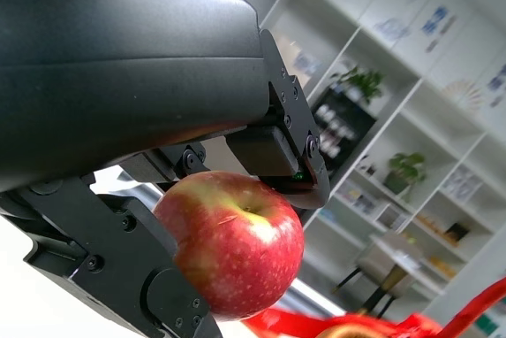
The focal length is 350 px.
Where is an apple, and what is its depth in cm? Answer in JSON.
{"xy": [230, 240], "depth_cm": 13.7}
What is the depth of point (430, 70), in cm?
332.2
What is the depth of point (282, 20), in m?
3.467
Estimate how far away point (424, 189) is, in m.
3.845
